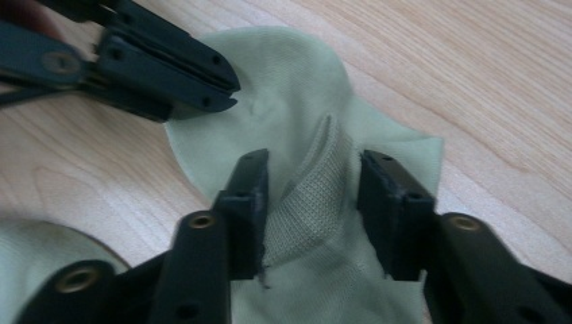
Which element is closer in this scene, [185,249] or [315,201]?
[185,249]

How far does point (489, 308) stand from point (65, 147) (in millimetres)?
144

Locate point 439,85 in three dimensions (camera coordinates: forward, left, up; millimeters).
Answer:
(126, -66, 33)

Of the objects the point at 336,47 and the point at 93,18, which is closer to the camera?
the point at 93,18

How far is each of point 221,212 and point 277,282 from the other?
0.036 metres

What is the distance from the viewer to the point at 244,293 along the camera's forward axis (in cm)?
9.1

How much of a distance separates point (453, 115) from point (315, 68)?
66mm

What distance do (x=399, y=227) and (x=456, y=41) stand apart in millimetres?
107

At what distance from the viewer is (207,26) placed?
0.132 metres

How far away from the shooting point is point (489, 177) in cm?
11.7

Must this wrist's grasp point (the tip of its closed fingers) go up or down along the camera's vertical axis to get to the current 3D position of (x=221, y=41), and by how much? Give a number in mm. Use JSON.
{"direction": "up", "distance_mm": 47}

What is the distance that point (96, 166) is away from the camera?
0.383ft

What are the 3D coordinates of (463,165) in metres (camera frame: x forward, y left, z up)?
(0.118, -0.072, -0.002)

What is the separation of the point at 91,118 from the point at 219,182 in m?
0.067

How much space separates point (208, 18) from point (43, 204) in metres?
0.103

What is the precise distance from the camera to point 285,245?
0.084 meters

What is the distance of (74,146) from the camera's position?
11.9cm

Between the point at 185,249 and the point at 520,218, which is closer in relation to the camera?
the point at 185,249

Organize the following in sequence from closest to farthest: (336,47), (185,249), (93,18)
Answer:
(185,249), (93,18), (336,47)

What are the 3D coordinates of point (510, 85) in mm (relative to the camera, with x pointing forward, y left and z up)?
(126, -98, 33)

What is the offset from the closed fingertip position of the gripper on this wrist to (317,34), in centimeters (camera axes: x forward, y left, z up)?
(1.9, -0.6, 6.4)

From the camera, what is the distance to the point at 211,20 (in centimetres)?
13.3

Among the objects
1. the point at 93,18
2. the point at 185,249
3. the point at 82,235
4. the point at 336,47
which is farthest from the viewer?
the point at 336,47

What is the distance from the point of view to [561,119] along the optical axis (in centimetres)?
12.3

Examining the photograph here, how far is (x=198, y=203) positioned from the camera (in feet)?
0.358

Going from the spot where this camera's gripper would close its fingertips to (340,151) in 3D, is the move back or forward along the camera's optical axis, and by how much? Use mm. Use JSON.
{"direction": "back", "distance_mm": 21}

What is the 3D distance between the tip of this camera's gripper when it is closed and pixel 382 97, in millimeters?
48
